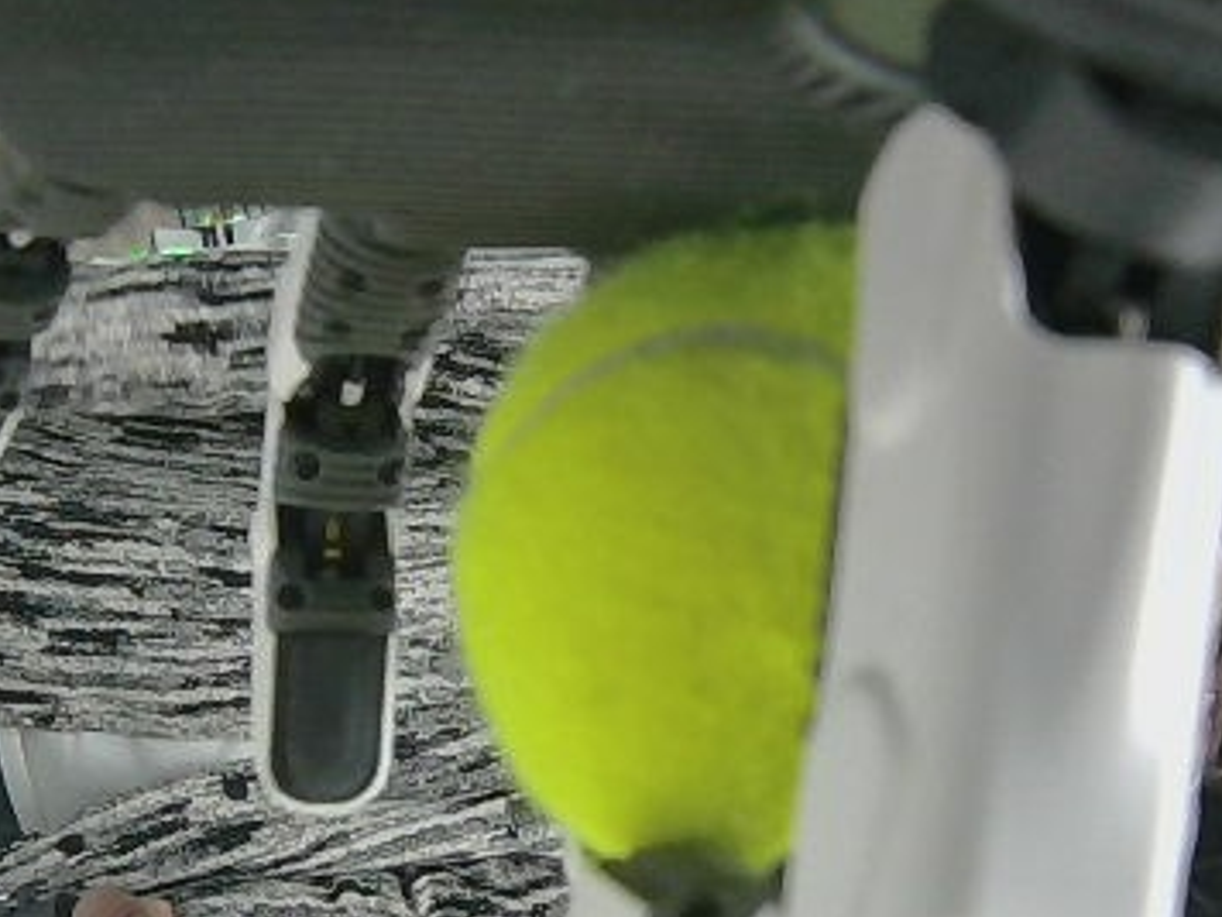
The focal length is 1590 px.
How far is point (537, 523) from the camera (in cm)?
10.9
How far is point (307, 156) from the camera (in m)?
0.096
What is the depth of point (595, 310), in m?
0.108
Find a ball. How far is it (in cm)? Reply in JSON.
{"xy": [647, 510], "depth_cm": 10.5}
